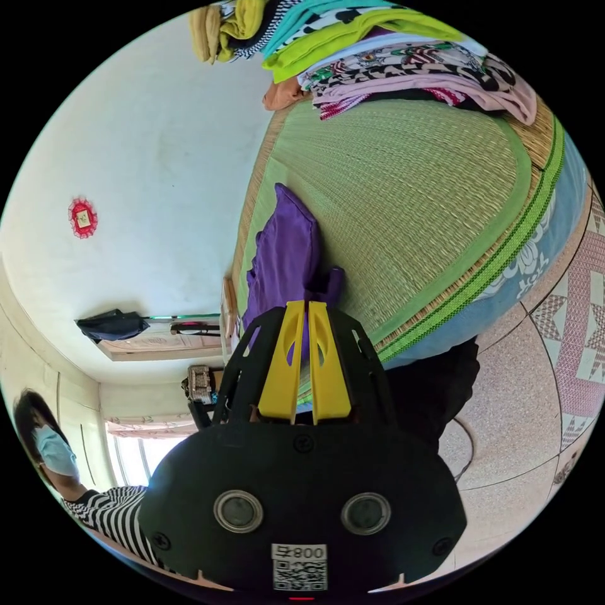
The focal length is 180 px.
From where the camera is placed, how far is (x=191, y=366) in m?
2.552

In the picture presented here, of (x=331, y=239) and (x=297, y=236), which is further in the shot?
(x=297, y=236)

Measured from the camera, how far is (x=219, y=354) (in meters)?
2.619

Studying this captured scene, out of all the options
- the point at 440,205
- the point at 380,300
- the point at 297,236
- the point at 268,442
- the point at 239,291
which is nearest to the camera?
the point at 268,442

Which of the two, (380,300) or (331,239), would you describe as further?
(331,239)

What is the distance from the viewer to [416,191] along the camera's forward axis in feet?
0.520

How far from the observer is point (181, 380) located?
9.174 ft

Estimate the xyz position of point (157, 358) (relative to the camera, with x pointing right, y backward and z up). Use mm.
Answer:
(-2288, -2111, -785)

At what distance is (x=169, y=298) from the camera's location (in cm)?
140.4

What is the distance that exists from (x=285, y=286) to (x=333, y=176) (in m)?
0.284

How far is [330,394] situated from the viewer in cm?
6.6

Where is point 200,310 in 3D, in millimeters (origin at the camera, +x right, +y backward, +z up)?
(-1121, -1686, -33)

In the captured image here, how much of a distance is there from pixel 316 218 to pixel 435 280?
0.881 feet

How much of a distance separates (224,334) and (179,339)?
3.595ft

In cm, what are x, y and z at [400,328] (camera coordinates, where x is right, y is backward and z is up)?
(11.1, -19.3, -2.5)

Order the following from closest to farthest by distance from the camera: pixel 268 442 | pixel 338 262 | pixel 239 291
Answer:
pixel 268 442 < pixel 338 262 < pixel 239 291

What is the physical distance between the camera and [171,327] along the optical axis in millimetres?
1617

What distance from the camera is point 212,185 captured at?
2.779 feet

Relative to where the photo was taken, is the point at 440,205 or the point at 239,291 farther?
the point at 239,291

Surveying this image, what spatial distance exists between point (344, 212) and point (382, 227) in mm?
87

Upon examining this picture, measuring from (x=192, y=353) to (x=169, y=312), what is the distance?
3.709 ft

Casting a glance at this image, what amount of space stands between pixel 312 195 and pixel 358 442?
16.39 inches

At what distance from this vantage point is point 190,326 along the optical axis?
170.3cm
